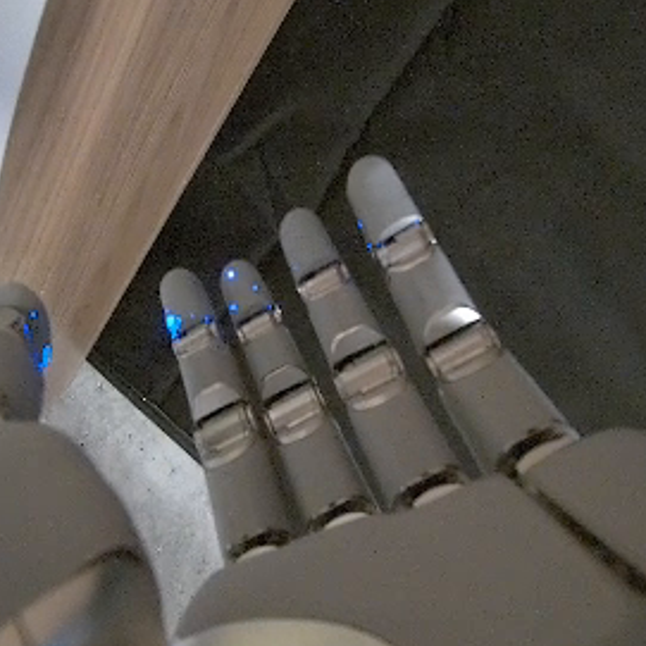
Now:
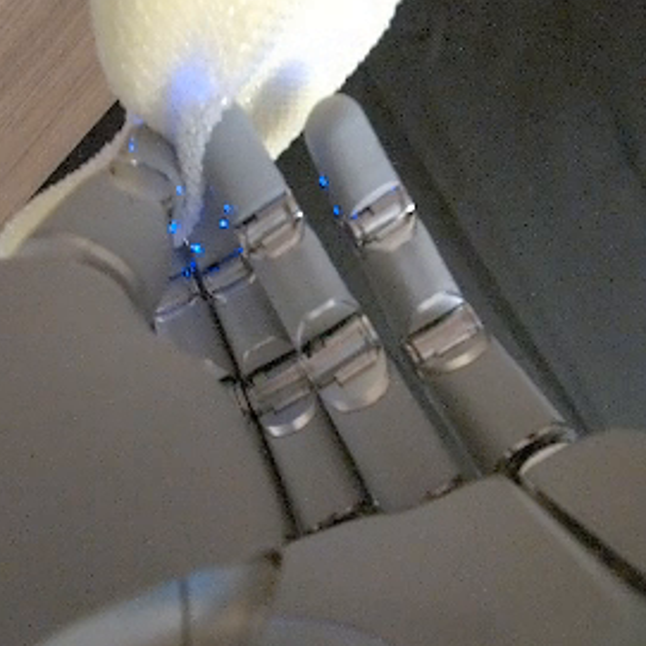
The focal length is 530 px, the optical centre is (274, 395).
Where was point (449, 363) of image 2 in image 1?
moved
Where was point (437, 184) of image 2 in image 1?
out of view
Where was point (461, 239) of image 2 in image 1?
out of view
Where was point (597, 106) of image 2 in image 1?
out of view
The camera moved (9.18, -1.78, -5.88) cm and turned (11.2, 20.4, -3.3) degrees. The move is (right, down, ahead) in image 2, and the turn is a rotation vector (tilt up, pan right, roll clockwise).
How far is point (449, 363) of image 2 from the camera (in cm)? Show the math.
Same point in image 1: it moved, so can't triangulate
Depth ≈ 10.7 cm
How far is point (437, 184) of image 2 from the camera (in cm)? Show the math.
Same point in image 1: out of view, so can't triangulate
Depth ≈ 37.8 cm
